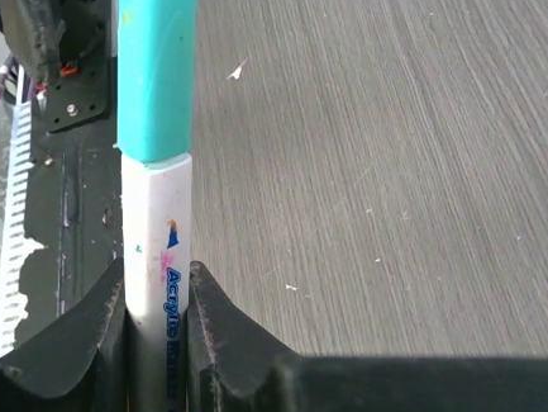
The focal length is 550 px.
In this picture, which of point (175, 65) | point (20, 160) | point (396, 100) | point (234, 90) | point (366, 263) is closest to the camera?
point (175, 65)

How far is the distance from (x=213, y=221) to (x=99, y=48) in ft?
0.738

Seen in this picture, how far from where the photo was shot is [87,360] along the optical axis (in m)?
0.076

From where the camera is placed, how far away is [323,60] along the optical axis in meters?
0.437

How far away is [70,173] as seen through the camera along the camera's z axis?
46.7 centimetres

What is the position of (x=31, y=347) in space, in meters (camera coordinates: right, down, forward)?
(-0.038, 0.022, 0.081)

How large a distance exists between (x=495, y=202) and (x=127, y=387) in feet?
0.983

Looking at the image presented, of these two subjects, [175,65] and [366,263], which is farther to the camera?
[366,263]

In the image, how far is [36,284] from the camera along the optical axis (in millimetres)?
427

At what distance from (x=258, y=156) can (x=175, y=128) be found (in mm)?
332

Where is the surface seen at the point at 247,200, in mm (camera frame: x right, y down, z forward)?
(-21, -4, 407)

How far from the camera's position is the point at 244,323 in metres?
0.097

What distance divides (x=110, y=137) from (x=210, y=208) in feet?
0.422

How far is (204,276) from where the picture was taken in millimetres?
126

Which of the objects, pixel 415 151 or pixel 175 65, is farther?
pixel 415 151

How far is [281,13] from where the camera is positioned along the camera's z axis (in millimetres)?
470

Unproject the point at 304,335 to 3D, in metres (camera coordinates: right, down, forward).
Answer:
(0.017, 0.082, 0.356)

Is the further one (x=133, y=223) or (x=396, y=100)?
(x=396, y=100)

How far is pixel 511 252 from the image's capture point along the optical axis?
34.4 centimetres

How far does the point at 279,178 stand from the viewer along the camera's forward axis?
16.03 inches

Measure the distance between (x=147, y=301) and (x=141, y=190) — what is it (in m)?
0.022

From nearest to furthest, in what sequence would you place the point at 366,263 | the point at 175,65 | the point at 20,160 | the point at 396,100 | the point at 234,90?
1. the point at 175,65
2. the point at 366,263
3. the point at 396,100
4. the point at 234,90
5. the point at 20,160

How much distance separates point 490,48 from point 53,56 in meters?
0.333
